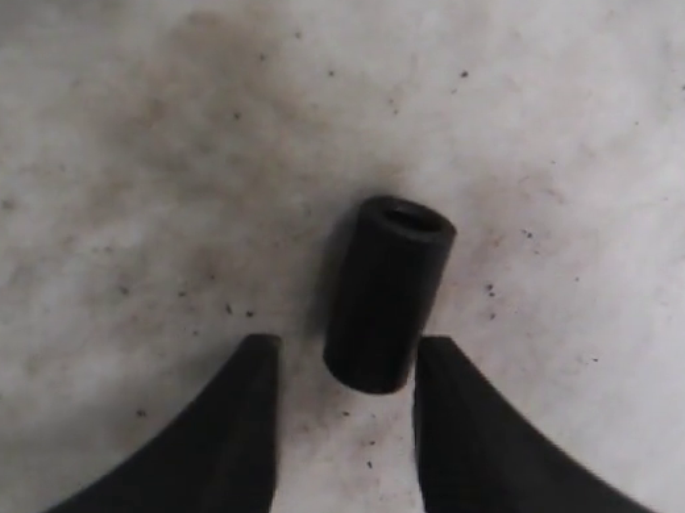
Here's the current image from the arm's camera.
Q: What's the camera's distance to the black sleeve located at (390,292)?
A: 115 mm
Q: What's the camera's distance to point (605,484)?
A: 76 mm
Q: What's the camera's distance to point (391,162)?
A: 119 mm
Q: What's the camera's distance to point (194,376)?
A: 122 mm
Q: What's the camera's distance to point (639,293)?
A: 187 mm
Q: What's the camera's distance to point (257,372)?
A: 101 mm
